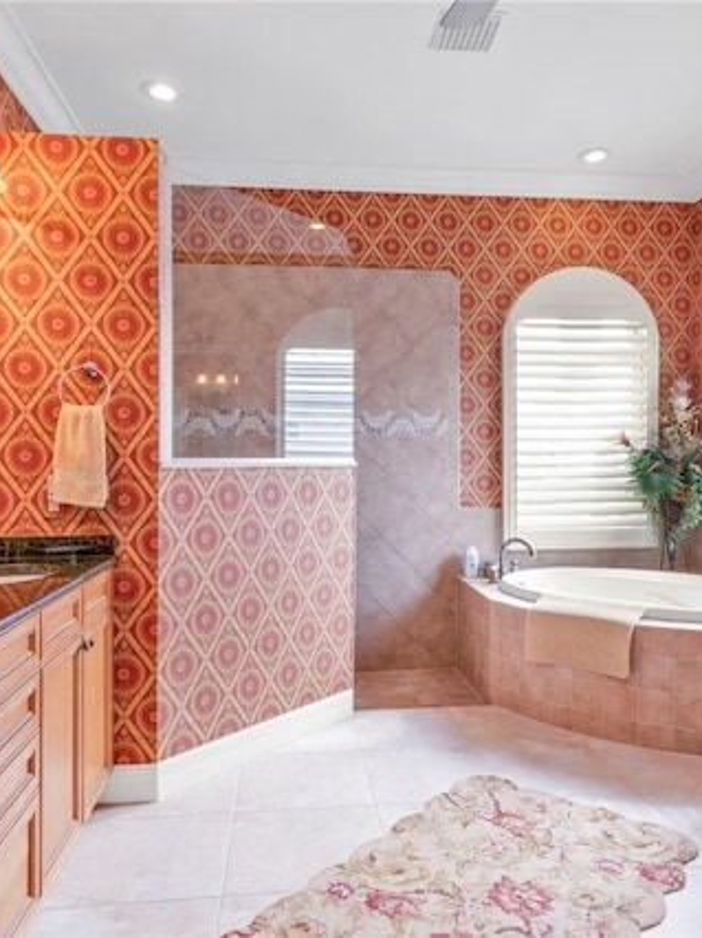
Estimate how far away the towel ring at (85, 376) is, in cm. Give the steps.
Endpoints: (57, 382), (111, 382)
Physical size: about 20.7 cm
Size in pixels = 111 - 57 = 54 px
Focal length: about 680 px
Depth = focal length * physical size / size in pixels = 680 * 20.7 / 54 = 260.7 cm
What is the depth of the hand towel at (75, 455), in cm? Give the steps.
Endpoints: (79, 404), (79, 507)
Physical size: about 38.2 cm
Size in pixels = 507 - 404 = 103 px
Depth = focal length * physical size / size in pixels = 680 * 38.2 / 103 = 252.2 cm
